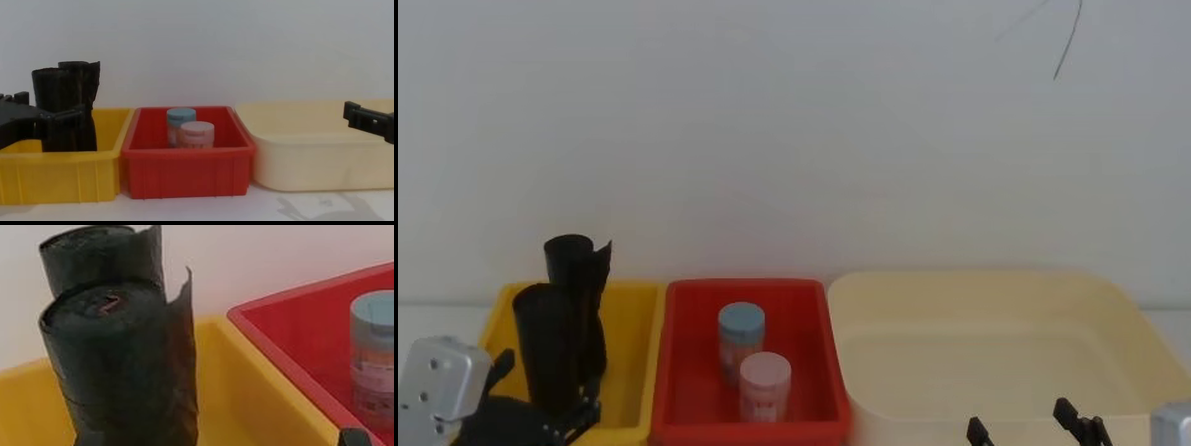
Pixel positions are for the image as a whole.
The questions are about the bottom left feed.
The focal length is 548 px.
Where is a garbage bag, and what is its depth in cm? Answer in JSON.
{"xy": [127, 431], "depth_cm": 19.3}
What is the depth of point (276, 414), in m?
0.316
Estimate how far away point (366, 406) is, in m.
0.365
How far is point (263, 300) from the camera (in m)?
0.411
